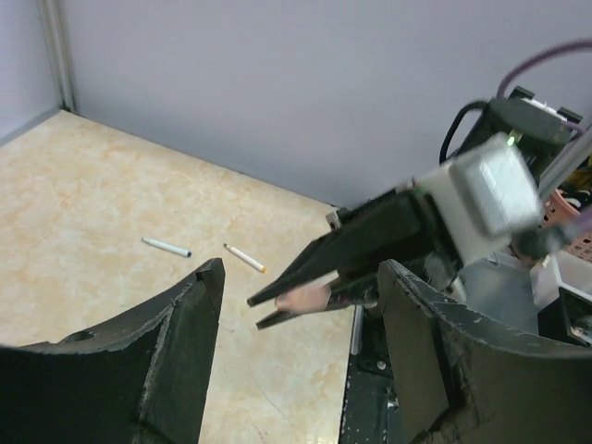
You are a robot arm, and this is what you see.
Q: As seen in the photo, which lies farther from the camera: pixel column 399, row 369 or pixel column 212, row 251?
A: Pixel column 212, row 251.
Q: What is the depth value of pixel column 251, row 147? Use cm.
A: 80.4 cm.
Q: Taking depth into account, what's the distance between pixel column 251, row 147 and pixel column 568, row 83? Use cm.
A: 60.0 cm.
